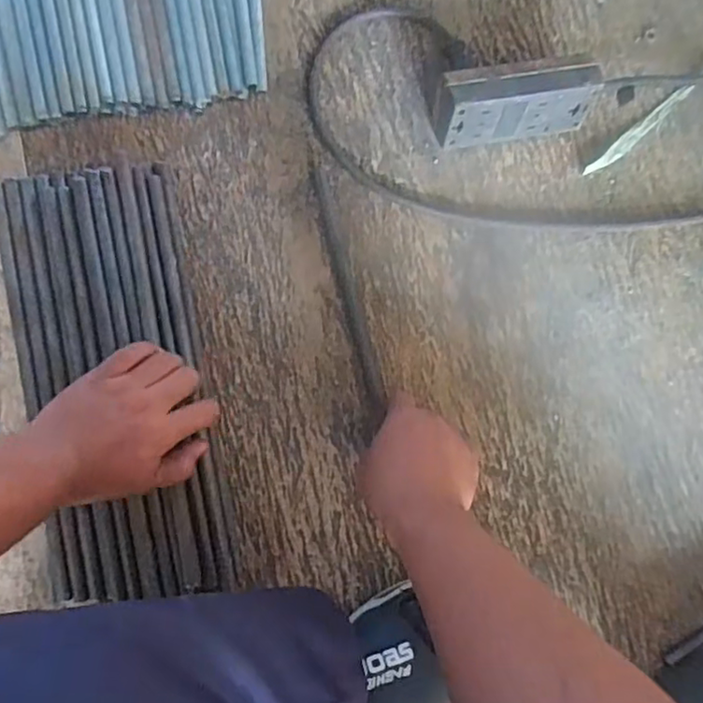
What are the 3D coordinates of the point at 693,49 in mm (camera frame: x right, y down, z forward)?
(334, -296, 616)

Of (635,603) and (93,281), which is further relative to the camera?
(635,603)

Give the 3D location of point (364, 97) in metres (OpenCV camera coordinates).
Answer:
(0.012, -0.232, 0.575)

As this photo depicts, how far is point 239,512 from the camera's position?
53.0 centimetres

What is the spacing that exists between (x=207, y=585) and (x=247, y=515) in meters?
0.06

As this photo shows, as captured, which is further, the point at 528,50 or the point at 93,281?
the point at 528,50

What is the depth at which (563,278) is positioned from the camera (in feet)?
1.91

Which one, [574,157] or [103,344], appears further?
[574,157]

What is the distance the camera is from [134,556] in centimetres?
49.3

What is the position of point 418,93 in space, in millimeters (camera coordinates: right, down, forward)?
(62, -238, 582)

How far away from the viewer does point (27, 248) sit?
0.52 m

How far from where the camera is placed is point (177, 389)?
0.47 meters

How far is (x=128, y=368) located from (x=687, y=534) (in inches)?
19.90

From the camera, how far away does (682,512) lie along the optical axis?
574mm

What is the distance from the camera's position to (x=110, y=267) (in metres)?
0.50

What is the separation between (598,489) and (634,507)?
38mm

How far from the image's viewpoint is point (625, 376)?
57.5cm

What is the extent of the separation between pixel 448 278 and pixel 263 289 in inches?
6.54

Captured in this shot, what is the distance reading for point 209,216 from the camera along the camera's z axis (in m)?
0.55

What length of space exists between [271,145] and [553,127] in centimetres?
25.6

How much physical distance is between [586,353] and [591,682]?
0.36 m
